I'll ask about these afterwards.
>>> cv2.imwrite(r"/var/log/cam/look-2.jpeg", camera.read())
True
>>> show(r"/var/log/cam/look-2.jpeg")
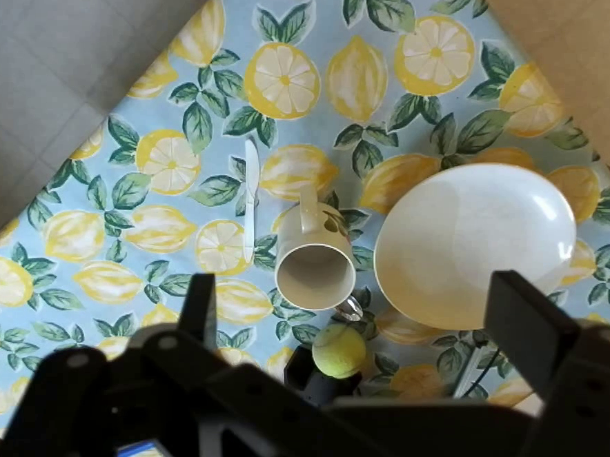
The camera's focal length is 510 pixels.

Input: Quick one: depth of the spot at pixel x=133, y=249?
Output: 606 mm
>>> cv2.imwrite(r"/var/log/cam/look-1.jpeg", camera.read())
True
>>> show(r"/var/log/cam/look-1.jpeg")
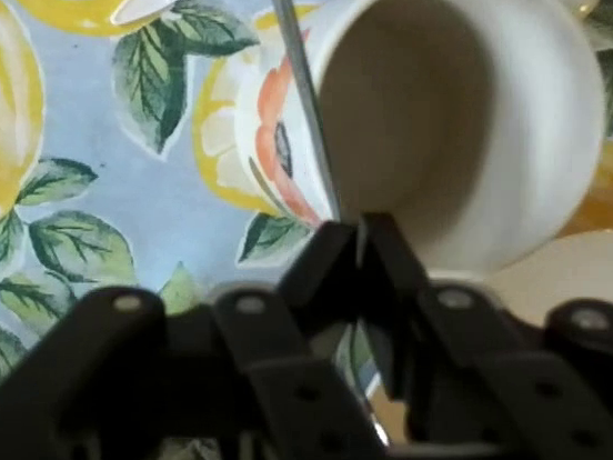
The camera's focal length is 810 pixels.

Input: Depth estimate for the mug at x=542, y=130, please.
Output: 235 mm
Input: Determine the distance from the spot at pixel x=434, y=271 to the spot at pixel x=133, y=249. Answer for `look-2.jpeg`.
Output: 364 mm
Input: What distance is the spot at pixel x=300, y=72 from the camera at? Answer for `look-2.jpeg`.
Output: 511 mm
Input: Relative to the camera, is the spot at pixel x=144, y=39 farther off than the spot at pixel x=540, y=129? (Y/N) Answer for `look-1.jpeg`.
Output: Y
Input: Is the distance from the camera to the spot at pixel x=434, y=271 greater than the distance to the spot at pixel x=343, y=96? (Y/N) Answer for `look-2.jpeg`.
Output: Y
